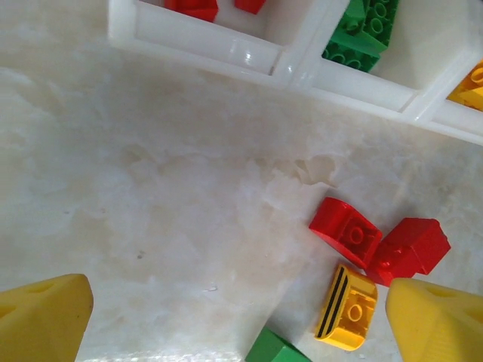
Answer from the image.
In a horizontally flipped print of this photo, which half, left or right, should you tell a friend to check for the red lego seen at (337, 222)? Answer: left
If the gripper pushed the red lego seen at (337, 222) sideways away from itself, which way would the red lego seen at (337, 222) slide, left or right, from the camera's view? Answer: right
